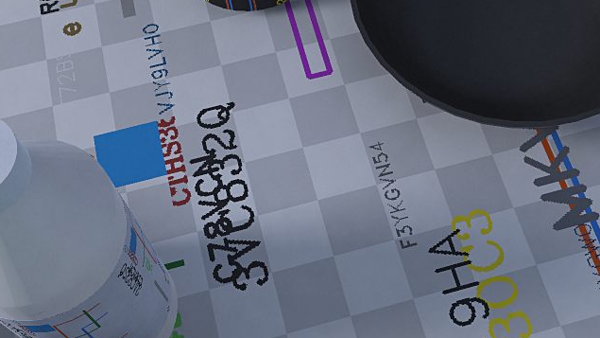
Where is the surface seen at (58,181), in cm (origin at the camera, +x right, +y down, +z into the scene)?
(-8.1, 0.4, 28.9)

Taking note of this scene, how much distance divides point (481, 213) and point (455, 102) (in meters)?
0.06

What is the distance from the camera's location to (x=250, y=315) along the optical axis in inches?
15.82

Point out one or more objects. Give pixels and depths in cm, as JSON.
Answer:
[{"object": "bowl", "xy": [517, 7], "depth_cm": 46.3}, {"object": "bottle", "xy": [46, 247], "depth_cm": 28.6}]

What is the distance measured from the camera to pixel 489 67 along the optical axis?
44.7 centimetres

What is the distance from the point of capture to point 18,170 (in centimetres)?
26.6

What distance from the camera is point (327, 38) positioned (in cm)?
46.8

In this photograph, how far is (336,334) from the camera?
395 mm

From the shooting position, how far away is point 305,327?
1.304 ft

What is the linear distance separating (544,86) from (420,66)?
2.59 inches

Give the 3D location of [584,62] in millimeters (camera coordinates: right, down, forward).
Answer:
(151, -56, 442)

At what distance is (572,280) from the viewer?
1.304ft

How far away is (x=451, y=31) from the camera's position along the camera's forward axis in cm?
45.9
